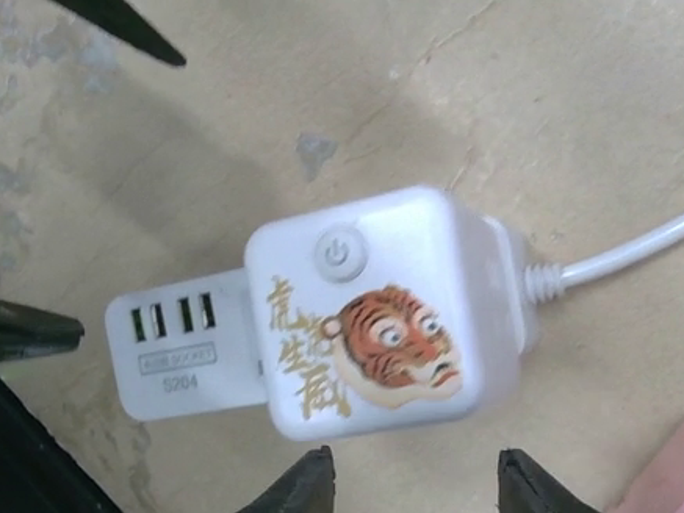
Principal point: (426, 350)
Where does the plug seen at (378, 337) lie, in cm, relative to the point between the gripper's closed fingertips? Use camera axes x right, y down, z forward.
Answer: [-0.9, -2.9, 1.3]
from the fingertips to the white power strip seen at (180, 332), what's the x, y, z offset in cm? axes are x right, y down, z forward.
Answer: [-8.8, -3.3, 10.1]
